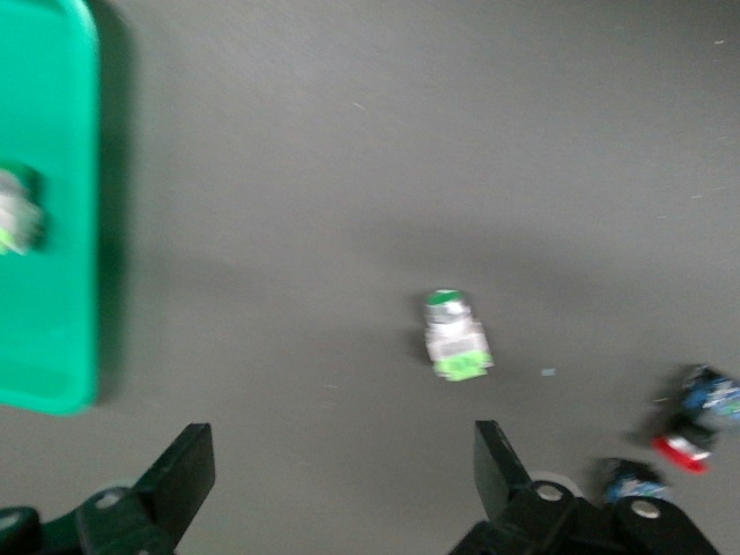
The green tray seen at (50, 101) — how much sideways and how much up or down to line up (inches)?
Left 8.7 in and up 7.0 in
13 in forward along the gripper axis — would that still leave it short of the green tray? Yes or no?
No
